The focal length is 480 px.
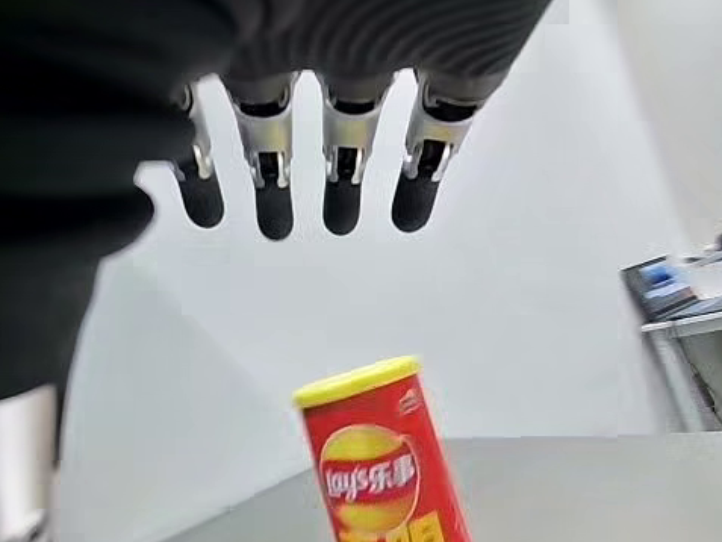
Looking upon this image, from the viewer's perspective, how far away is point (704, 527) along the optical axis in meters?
0.420

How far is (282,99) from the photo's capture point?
0.437 ft

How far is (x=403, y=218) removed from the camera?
182 millimetres

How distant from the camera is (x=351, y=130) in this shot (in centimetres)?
15.3

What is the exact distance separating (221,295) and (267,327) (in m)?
0.098

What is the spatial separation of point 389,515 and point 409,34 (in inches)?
6.84

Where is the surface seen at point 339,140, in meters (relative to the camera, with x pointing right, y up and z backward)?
(-0.007, 0.042, -0.159)

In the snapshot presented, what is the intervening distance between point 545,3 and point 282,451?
79.5 cm

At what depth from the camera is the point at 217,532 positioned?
616 mm

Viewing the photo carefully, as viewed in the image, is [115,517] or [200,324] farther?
[200,324]

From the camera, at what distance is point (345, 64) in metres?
0.086

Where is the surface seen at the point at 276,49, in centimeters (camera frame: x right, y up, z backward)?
(-1.4, 3.6, -8.0)

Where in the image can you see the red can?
[406, 532]

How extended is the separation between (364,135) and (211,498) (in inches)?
27.42

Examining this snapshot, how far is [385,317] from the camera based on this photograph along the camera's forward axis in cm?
99.8

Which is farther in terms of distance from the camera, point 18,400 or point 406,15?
point 406,15

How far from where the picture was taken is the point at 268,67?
0.087 m

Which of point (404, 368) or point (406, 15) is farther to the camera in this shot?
point (404, 368)
